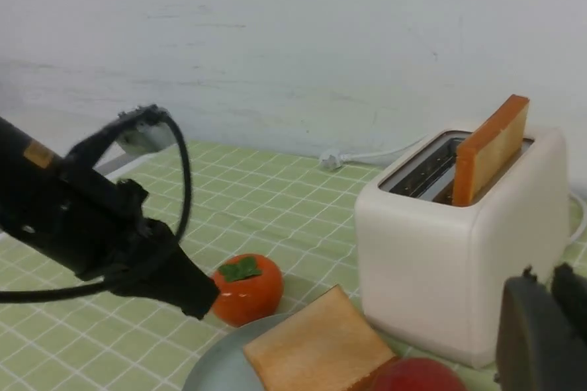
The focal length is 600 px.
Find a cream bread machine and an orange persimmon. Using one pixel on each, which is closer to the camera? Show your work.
Cream bread machine: pixel (435, 257), depth ≈ 49.8 cm
Orange persimmon: pixel (247, 286), depth ≈ 62.5 cm
Comparison: 49.8 < 62.5
Answer: cream bread machine
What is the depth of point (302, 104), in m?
1.064
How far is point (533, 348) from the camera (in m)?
0.085
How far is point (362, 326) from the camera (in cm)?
57.5
